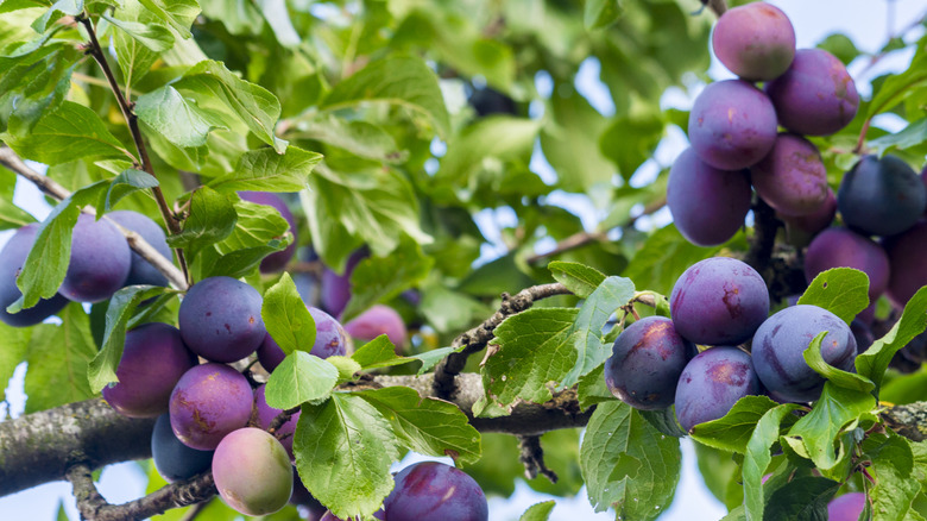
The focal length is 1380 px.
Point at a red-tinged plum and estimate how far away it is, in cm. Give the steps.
Pixel: (792, 347)
Opposite edges: (758, 375), (845, 322)
Apparent size = √((845 − 758)² + (375 − 322)²) = 102 px
Physical size ≈ 3.8 cm
Depth = focal length × physical size ÷ apparent size = 1380 × 3.8 ÷ 102 = 51.4 cm
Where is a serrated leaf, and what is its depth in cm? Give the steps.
Pixel: (427, 424)
Opposite edges: (360, 391), (480, 452)
Apparent size = √((480 − 360)² + (452 − 391)²) = 135 px
Physical size ≈ 5.4 cm
Depth = focal length × physical size ÷ apparent size = 1380 × 5.4 ÷ 135 = 55.2 cm
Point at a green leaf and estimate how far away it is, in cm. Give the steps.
Pixel: (395, 88)
Opposite edges: (336, 85), (443, 98)
Apparent size = √((443 − 336)² + (98 − 85)²) = 108 px
Physical size ≈ 6.5 cm
Depth = focal length × physical size ÷ apparent size = 1380 × 6.5 ÷ 108 = 83.1 cm
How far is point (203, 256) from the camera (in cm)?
59.3
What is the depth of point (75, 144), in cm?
57.8
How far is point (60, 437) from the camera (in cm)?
64.4
